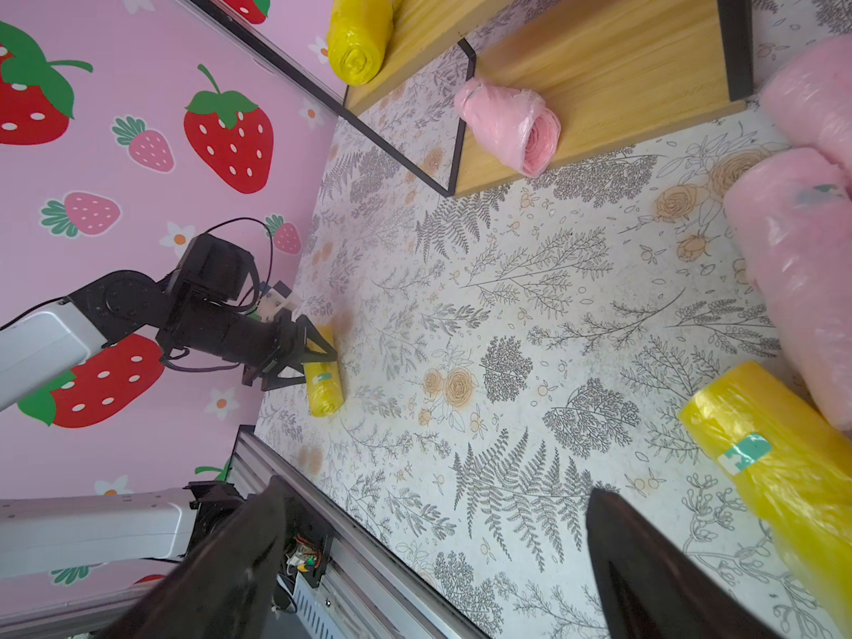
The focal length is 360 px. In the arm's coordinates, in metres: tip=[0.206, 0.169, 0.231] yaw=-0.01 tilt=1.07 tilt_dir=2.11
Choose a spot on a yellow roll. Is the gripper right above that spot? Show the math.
Yellow roll: at (350, 30)
Spot straight below the gripper: (659, 489)
Gap right in the picture ≈ -0.102 m
Gap up in the picture ≈ 0.310 m
Picture right, in the arm's axes = (cos(yaw), sin(yaw)) = (cos(-0.01), sin(-0.01)) = (1.000, -0.010)
Picture up, in the arm's axes = (-sin(yaw), cos(yaw)) = (0.010, 1.000)
Move = gap right * picture right + gap up * picture up = -0.102 * (1.000, -0.010) + 0.310 * (0.010, 1.000) = (-0.099, 0.311) m
New position = tip + move = (0.206, 0.169) + (-0.099, 0.311) = (0.107, 0.480) m
Distance to move = sqrt((-0.099)^2 + 0.311^2) = 0.326 m
Lined up (within 0.02 m)? 0.326 >= 0.02, so no
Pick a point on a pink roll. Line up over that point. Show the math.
Pink roll: at (514, 125)
Spot straight below the gripper: (659, 489)
Gap right in the picture ≈ -0.047 m
Gap up in the picture ≈ 0.295 m
Picture right, in the arm's axes = (cos(yaw), sin(yaw)) = (cos(-0.01), sin(-0.01)) = (1.000, -0.010)
Picture up, in the arm's axes = (-sin(yaw), cos(yaw)) = (0.010, 1.000)
Move = gap right * picture right + gap up * picture up = -0.047 * (1.000, -0.010) + 0.295 * (0.010, 1.000) = (-0.044, 0.295) m
New position = tip + move = (0.206, 0.169) + (-0.044, 0.295) = (0.162, 0.464) m
Distance to move = sqrt((-0.044)^2 + 0.295^2) = 0.298 m
Already lined up (within 0.02 m)? 0.298 >= 0.02, so no
